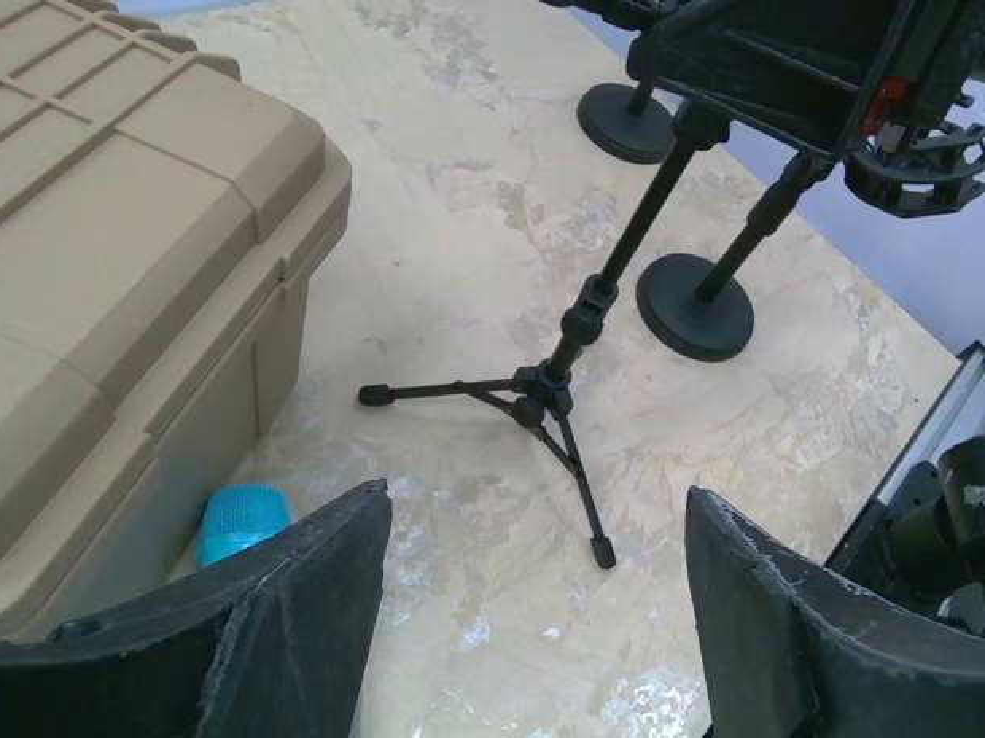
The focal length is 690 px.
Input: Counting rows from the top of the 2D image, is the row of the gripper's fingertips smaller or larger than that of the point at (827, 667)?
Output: smaller
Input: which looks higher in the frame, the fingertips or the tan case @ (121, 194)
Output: the tan case @ (121, 194)
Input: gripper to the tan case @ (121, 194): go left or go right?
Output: left
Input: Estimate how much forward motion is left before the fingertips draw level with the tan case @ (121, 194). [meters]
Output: 0.121
